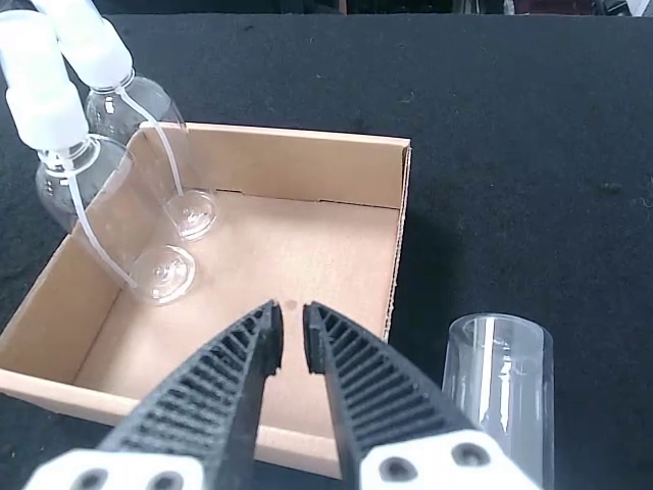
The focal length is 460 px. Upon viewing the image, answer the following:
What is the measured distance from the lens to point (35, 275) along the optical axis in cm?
26.2

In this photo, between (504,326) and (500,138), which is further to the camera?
(500,138)

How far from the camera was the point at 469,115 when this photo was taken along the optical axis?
0.30 meters

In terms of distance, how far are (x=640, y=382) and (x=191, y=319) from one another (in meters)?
0.21

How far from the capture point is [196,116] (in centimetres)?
31.6

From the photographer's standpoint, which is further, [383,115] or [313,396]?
[383,115]

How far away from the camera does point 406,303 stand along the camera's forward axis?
0.765 feet

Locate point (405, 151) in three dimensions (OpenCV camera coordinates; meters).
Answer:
(0.041, -0.043, 0.223)

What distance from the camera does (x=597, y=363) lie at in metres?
0.21

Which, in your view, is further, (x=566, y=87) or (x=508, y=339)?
(x=566, y=87)

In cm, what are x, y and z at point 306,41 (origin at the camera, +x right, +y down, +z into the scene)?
(-1.1, -15.2, 35.4)

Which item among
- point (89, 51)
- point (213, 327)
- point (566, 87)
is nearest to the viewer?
point (89, 51)

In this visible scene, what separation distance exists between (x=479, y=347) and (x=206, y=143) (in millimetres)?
174

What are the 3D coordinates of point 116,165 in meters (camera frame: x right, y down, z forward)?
(-0.084, -0.031, 0.191)

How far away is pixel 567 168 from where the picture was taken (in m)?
0.27

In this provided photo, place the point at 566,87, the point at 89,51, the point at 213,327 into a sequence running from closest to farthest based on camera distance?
the point at 89,51 → the point at 213,327 → the point at 566,87

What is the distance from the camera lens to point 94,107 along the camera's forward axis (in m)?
0.20

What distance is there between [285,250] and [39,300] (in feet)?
0.39

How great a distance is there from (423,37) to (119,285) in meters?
0.27

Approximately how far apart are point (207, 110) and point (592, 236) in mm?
249

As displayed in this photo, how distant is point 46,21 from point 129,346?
0.489ft

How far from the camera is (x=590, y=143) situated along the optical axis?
0.28m

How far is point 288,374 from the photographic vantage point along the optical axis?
0.22 m
